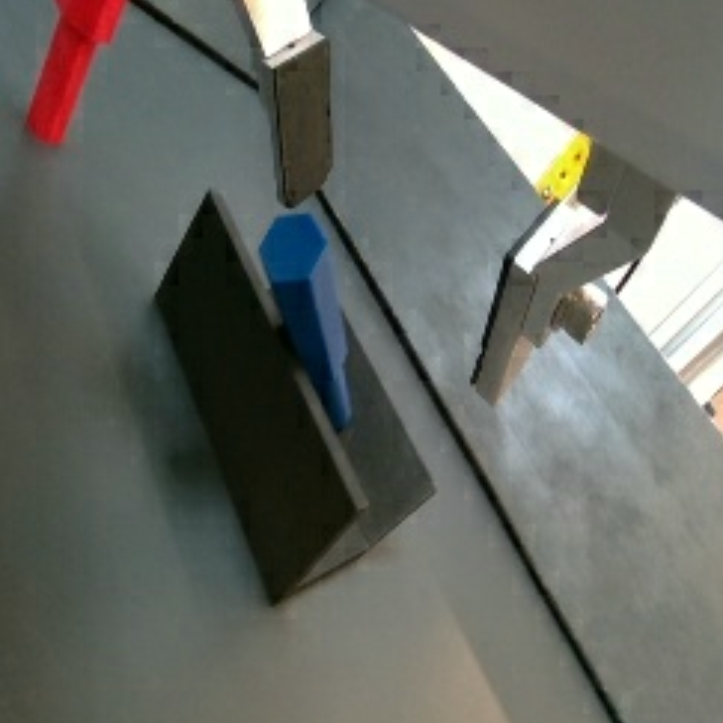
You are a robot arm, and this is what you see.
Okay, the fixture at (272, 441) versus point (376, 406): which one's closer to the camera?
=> The fixture at (272, 441)
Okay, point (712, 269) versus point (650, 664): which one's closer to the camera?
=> Point (650, 664)
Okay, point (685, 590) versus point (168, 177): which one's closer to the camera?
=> Point (168, 177)
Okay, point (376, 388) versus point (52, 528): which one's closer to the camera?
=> Point (52, 528)
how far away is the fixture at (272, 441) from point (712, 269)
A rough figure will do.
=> About 51 cm
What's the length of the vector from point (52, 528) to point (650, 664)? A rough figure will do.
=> About 37 cm
